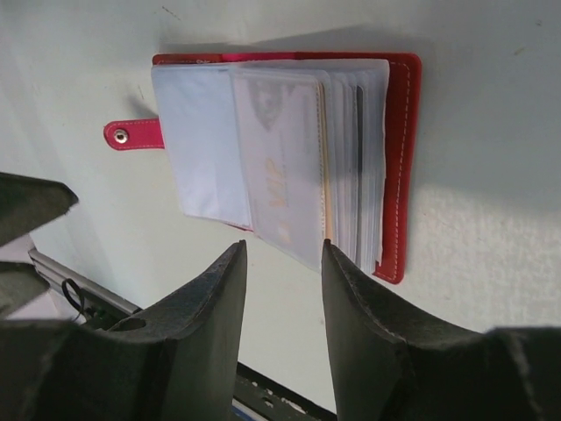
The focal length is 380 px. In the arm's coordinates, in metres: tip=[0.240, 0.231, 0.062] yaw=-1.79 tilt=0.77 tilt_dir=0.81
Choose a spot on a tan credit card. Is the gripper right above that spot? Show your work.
Tan credit card: pixel (280, 105)
Where the gripper would land: (326, 221)
Gap right in the picture ≈ -0.028 m
Gap up in the picture ≈ 0.047 m
Picture right, in the arm's axes = (cos(yaw), sin(yaw)) = (cos(-1.79), sin(-1.79)) = (-0.217, -0.976)
Picture up, in the arm's axes = (-sin(yaw), cos(yaw)) = (0.976, -0.217)
Move = gap right × picture right + gap up × picture up = -0.028 × (-0.217, -0.976) + 0.047 × (0.976, -0.217) = (0.052, 0.017) m
New position = tip + move = (0.240, 0.231) + (0.052, 0.017) = (0.292, 0.248) m
Distance to move = √(0.052² + 0.017²) = 0.055 m
Lined up (within 0.02 m)? 0.055 ≥ 0.02, so no
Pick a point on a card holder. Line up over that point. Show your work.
Card holder: pixel (143, 138)
Where the gripper would land: (326, 221)
Gap right in the picture ≈ -0.157 m
Gap up in the picture ≈ 0.001 m
Picture right, in the arm's axes = (cos(yaw), sin(yaw)) = (cos(-1.79), sin(-1.79)) = (-0.217, -0.976)
Picture up, in the arm's axes = (-sin(yaw), cos(yaw)) = (0.976, -0.217)
Move = gap right × picture right + gap up × picture up = -0.157 × (-0.217, -0.976) + 0.001 × (0.976, -0.217) = (0.035, 0.153) m
New position = tip + move = (0.240, 0.231) + (0.035, 0.153) = (0.275, 0.384) m
Distance to move = √(0.035² + 0.153²) = 0.157 m
Lined up already (within 0.02 m)? 0.157 ≥ 0.02, so no
